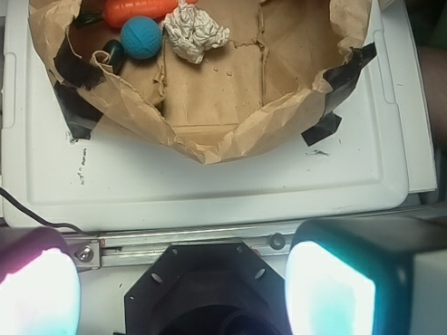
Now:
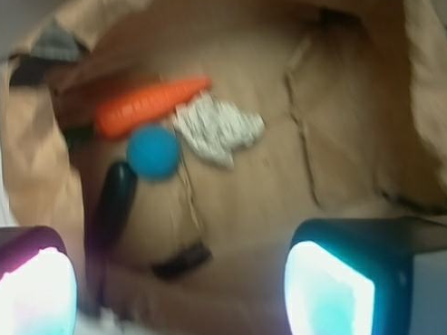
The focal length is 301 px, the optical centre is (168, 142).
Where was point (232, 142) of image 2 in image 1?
[202, 39]
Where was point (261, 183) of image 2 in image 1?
[222, 87]
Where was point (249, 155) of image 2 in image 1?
[217, 63]
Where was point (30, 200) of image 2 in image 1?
[45, 6]
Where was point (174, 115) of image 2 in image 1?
[163, 19]
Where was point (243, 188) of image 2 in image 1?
[206, 88]
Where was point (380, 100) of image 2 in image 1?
[329, 38]
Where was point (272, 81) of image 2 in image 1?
[247, 14]
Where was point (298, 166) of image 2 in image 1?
[255, 81]
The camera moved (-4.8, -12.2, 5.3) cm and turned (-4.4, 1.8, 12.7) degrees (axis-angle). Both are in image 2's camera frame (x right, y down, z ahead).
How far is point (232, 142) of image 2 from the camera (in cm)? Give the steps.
In image 1: (202, 39)
Lens distortion: small
With the camera's turn undone = (202, 39) rotated by (4.4, -1.8, -12.7) degrees = (167, 9)
Disparity in y = 9 - 142 = -133 px
Pixels from centre = 9 - 142 = -133 px
Depth = (focal length * move down - pixels from centre * move ahead) / disparity = (301 * (-12.2) - (-133) * 5.3) / (-133) = (-3672.2 - (-704.9)) / (-133) = -2967.3 / (-133) = 22.3 cm
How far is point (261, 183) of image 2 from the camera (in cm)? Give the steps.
In image 1: (222, 87)
Lens distortion: small
With the camera's turn undone = (222, 87) rotated by (4.4, -1.8, -12.7) degrees = (197, 53)
Disparity in y = 53 - 183 = -130 px
Pixels from centre = 53 - 142 = -89 px
Depth = (focal length * move down - pixels from centre * move ahead) / disparity = (301 * (-12.2) - (-89) * 5.3) / (-130) = (-3672.2 - (-471.7)) / (-130) = -3200.5 / (-130) = 24.6 cm
